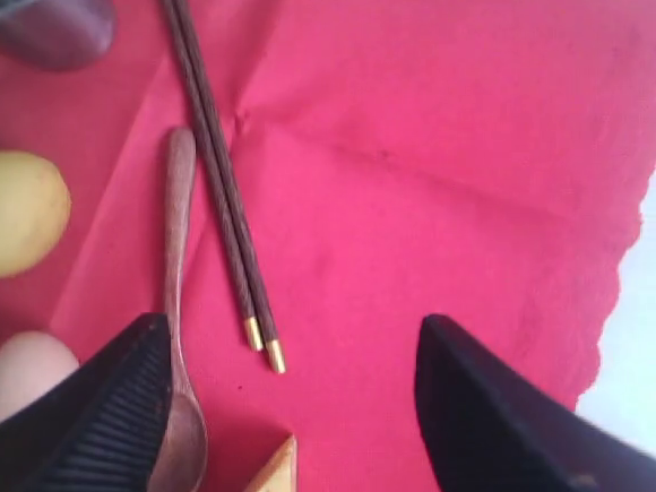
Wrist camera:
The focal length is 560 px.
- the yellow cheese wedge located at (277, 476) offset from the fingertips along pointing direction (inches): 3
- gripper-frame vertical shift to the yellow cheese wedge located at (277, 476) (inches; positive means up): -4
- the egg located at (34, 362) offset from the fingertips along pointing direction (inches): 4
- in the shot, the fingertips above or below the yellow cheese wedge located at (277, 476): above
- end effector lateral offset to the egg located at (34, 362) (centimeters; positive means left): +11
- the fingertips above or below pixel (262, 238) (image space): below
